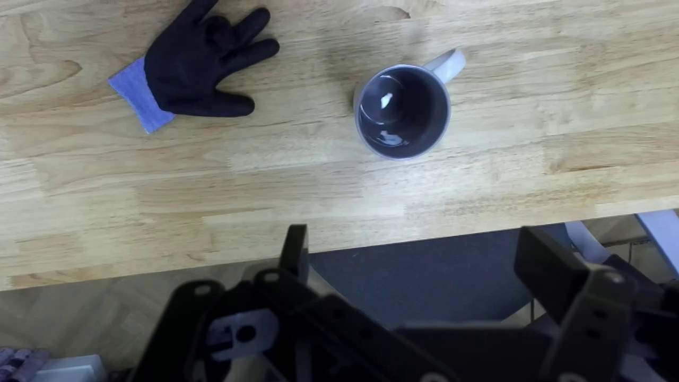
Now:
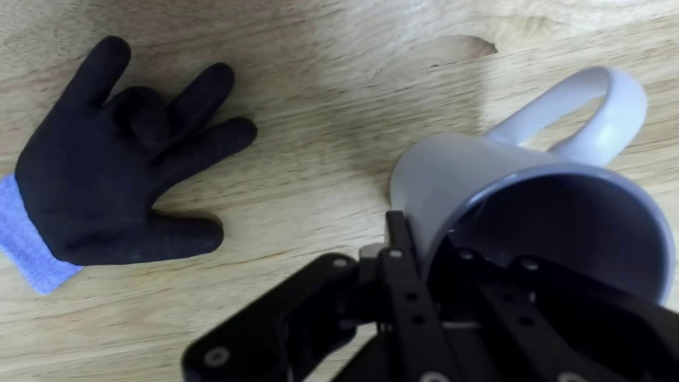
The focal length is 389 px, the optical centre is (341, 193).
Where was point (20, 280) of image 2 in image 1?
[133, 124]
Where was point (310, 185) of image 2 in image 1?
[304, 83]
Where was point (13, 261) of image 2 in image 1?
[134, 110]
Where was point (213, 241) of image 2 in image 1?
[249, 109]
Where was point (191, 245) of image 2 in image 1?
[237, 109]
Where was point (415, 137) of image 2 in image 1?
[364, 60]
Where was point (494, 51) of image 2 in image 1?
[408, 17]
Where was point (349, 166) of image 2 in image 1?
[327, 74]
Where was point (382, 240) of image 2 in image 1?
[342, 119]
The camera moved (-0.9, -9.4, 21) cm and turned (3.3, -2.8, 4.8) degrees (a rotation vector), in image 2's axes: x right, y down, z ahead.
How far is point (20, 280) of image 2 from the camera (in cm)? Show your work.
In image 1: (133, 124)
Lens distortion: small
With the camera's turn undone = (133, 124) rotated by (-3.3, 2.8, -4.8) degrees = (154, 165)
Parallax in x = 154 - 20 = 134 px
Pixels from centre = 154 - 341 = -187 px
Depth = (focal length * move right - pixels from centre * move ahead) / parallax = (389 * (-0.9) - (-187) * 21) / 134 = (-350.1 - (-3927)) / 134 = 3576.9 / 134 = 26.7 cm
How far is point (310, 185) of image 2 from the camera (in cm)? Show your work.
In image 1: (304, 83)
Lens distortion: small
With the camera's turn undone = (304, 83) rotated by (-3.3, 2.8, -4.8) degrees = (316, 110)
Parallax in y = 110 - 185 = -75 px
Pixels from centre = 110 - 193 = -83 px
Depth = (focal length * move down - pixels from centre * move ahead) / parallax = (389 * (-9.4) - (-83) * 21) / (-75) = (-3656.6 - (-1743)) / (-75) = -1913.6 / (-75) = 25.5 cm
